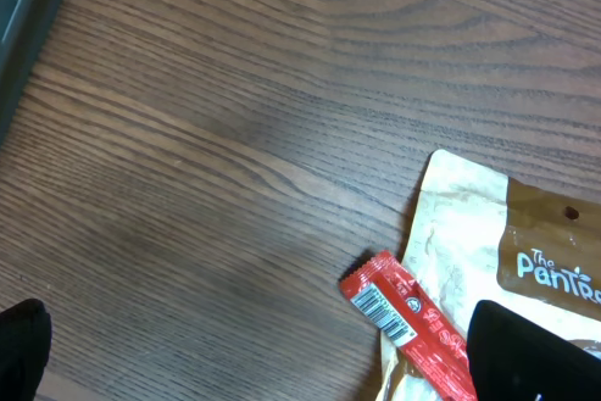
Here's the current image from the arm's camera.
Would the fingertips undershoot the level of the red stick packet at (380, 289) were the gripper moved 7 cm forward along its axis?
Yes.
Tell me: right or left, which direction moves the gripper toward the brown snack pouch at (533, 249)?
Right.
which direction does the brown snack pouch at (533, 249) need to be dragged to reach the red stick packet at (380, 289), right or left?
Left.
